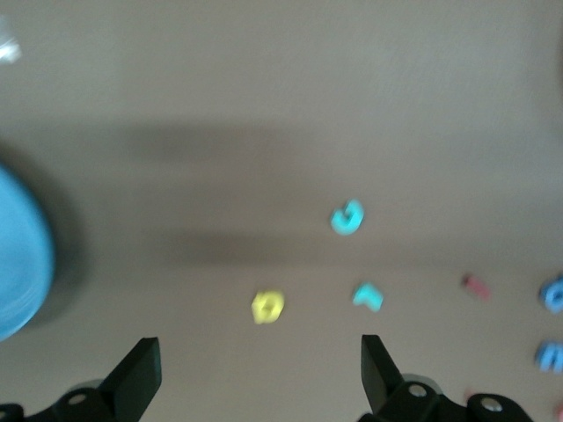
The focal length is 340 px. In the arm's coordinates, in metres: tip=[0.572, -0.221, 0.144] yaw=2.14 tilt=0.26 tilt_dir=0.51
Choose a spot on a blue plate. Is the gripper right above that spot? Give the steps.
Blue plate: at (17, 256)
Spot straight below the gripper: (274, 228)
Gap right in the picture ~ -0.235 m
Gap up in the picture ~ -0.022 m
Picture right, in the arm's axes = (cos(yaw), sin(yaw)) = (cos(2.14), sin(2.14)) = (-0.539, 0.842)
Picture up, in the arm's axes = (-sin(yaw), cos(yaw)) = (-0.842, -0.539)
Move = gap right * picture right + gap up * picture up = -0.235 * (-0.539, 0.842) + (-0.022) * (-0.842, -0.539) = (0.145, -0.186) m
New position = tip + move = (0.572, -0.221) + (0.145, -0.186) = (0.717, -0.407) m
Length of the move = sqrt(0.145**2 + (-0.186)**2) = 0.236 m
Lined up (within 0.02 m)? 0.236 >= 0.02, so no
